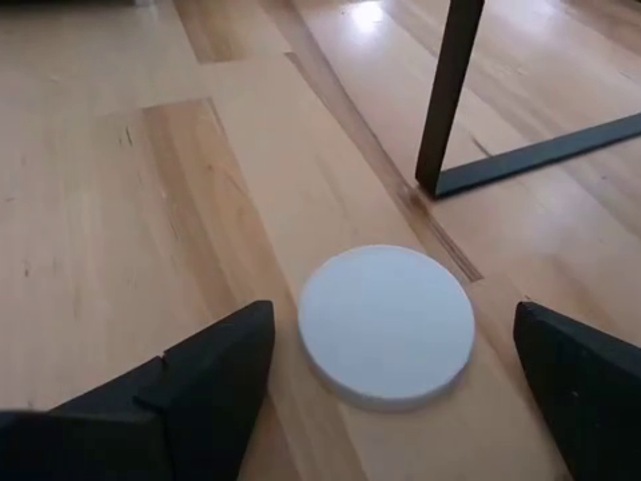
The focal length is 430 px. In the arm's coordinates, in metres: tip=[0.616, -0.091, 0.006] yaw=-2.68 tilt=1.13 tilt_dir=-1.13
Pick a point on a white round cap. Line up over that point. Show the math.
White round cap: at (386, 322)
Going straight down, the gripper lands at: (399, 325)
Error right in the image ≈ -0.003 m
Error up in the image ≈ 0.001 m
Image right, in the arm's axes = (cos(yaw), sin(yaw)) = (cos(-2.68), sin(-2.68)) = (-0.895, -0.445)
Image up, in the arm's axes = (-sin(yaw), cos(yaw)) = (0.445, -0.895)
Move = error right · image right + error up · image up = -0.003 · (-0.895, -0.445) + 0.001 · (0.445, -0.895) = (0.003, 0.000) m
New position = tip + move = (0.616, -0.091) + (0.003, 0.000) = (0.619, -0.091) m
Length of the move = √(0.003² + 0.000²) = 0.003 m
Lined up before the move (within 0.02 m)? 0.003 < 0.02, so yes
